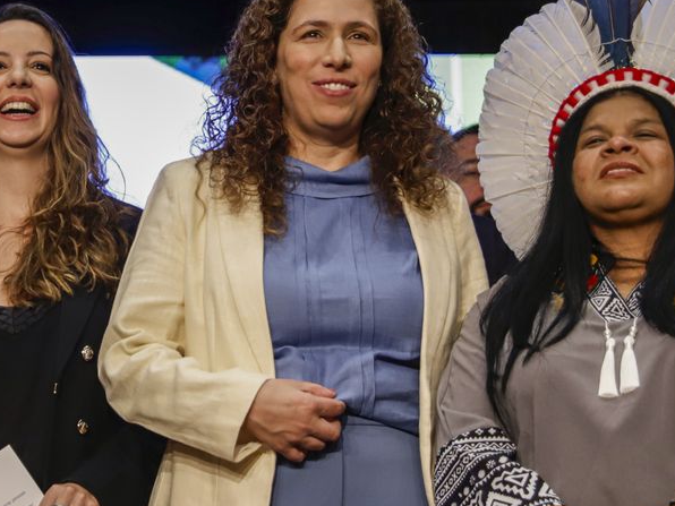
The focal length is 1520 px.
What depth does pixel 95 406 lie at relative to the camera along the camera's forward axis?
314 centimetres

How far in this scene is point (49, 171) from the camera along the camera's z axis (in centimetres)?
346

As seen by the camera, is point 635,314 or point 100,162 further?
point 100,162

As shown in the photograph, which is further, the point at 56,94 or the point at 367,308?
the point at 56,94

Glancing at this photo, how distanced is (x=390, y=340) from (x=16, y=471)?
2.58ft

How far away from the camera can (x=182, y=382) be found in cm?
280

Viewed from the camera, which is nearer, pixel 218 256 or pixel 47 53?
pixel 218 256

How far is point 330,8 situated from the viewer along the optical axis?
3169 millimetres

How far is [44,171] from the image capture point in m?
3.47

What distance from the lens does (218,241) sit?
298 centimetres

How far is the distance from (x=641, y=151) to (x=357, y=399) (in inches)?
27.8

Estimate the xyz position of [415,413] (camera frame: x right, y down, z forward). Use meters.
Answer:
(0.15, 0.31, 2.90)

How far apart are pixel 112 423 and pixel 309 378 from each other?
20.6 inches

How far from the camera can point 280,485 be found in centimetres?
282

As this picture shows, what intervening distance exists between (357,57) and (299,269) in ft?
1.61

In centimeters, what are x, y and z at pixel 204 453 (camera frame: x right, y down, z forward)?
(-25, 38, 289)

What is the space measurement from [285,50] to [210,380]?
30.4 inches

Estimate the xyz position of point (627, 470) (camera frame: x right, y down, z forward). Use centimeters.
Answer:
(50, 37, 265)

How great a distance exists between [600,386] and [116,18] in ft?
14.0

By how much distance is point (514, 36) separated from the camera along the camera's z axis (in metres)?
3.13

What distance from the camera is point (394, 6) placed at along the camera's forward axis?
328cm
